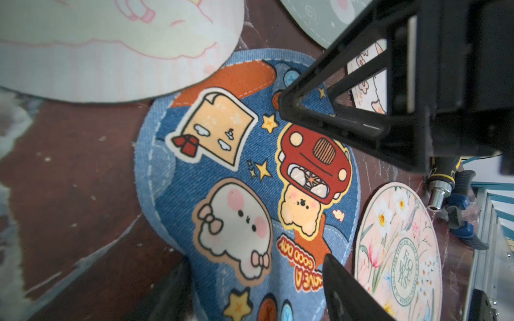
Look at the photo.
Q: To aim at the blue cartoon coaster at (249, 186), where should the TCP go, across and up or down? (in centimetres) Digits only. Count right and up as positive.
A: (-0.5, 2.1)
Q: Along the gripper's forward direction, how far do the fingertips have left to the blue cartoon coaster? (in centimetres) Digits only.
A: 3.4
